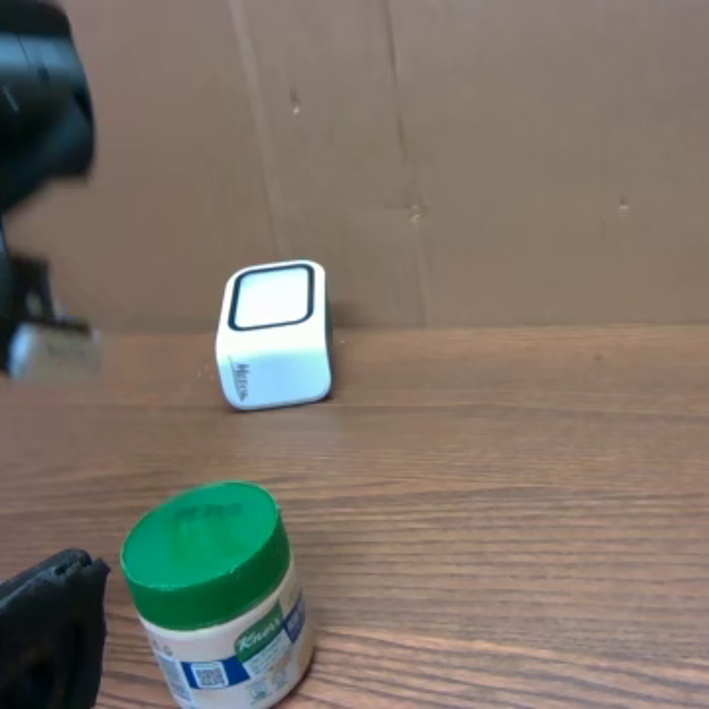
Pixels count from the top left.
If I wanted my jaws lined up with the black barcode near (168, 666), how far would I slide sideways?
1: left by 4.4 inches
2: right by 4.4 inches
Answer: 1
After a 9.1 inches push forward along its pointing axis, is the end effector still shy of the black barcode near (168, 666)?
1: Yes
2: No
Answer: 2
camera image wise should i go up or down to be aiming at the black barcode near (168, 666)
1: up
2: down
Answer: 2
